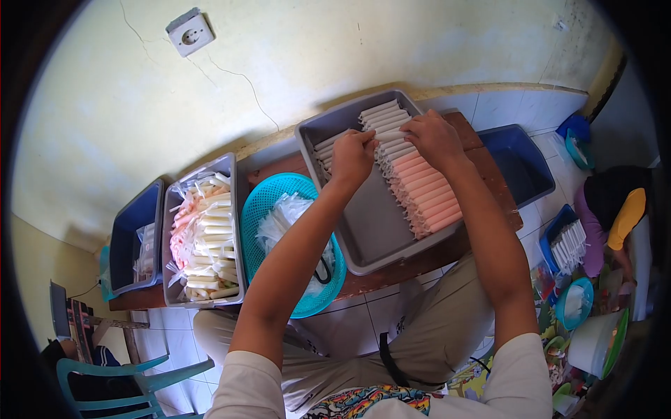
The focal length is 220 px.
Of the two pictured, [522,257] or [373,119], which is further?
[373,119]

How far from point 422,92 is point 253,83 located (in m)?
0.502

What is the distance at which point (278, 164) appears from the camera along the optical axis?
2.077 feet

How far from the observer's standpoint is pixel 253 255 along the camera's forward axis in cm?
46.4

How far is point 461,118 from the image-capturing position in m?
0.566

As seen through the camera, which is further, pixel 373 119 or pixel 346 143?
pixel 373 119

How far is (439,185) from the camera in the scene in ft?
1.321

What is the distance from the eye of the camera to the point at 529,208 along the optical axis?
2.278 ft

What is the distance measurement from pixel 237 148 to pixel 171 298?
0.497 m

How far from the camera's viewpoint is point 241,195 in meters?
0.610

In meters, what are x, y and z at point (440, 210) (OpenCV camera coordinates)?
(0.201, -0.014, 0.392)

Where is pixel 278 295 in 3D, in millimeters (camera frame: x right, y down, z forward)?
(-83, 108, 276)

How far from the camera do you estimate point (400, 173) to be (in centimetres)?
44.5

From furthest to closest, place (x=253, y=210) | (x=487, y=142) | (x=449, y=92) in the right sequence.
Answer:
(x=487, y=142)
(x=449, y=92)
(x=253, y=210)

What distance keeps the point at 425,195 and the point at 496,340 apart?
12.28 inches

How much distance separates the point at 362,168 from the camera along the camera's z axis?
363 mm

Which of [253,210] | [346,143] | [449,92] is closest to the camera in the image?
[346,143]

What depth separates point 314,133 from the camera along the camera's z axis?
526 millimetres

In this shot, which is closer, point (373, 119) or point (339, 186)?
point (339, 186)

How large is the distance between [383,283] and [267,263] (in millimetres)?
284

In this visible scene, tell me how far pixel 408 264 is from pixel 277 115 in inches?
20.75

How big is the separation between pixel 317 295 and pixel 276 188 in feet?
0.881

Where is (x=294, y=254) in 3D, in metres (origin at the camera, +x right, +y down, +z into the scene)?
(-0.063, 0.053, 0.297)
